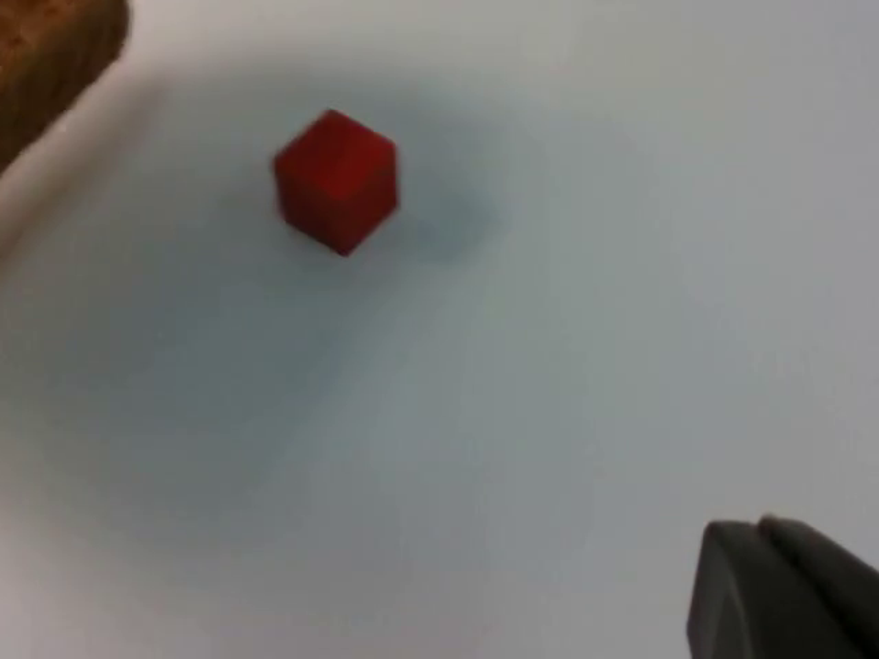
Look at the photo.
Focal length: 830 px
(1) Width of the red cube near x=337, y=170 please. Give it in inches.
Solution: 2.9 in
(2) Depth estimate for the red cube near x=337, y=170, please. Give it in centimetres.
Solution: 45.1 cm
